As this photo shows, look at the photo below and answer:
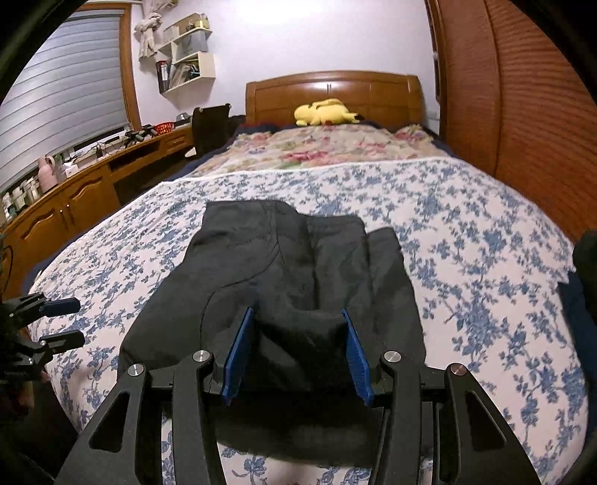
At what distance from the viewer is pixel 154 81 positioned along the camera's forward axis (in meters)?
1.542

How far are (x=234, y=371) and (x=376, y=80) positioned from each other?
2.129 m

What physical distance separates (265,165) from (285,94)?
123.5 centimetres

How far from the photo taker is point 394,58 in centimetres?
136.1

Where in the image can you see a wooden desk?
(86, 186)

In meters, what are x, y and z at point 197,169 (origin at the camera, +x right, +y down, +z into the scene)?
(-0.535, -0.439, 1.120)

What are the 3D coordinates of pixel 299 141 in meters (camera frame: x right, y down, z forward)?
(-0.008, -0.714, 1.417)

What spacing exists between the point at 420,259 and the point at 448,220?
15.0cm

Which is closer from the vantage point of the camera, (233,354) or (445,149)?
(233,354)

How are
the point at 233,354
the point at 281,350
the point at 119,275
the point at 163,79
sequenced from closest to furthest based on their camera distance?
the point at 233,354 → the point at 281,350 → the point at 119,275 → the point at 163,79

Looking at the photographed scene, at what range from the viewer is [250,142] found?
1564 millimetres

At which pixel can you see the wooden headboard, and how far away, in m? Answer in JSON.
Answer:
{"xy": [331, 93], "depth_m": 1.637}

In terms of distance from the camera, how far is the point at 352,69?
4.979ft

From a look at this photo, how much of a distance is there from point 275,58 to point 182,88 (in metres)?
1.004

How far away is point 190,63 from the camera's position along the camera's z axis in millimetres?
1568

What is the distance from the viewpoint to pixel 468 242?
34.3cm

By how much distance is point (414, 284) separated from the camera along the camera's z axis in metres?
0.296

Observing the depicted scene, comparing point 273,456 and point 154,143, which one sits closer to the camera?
point 273,456

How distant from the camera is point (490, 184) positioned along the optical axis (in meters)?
0.504
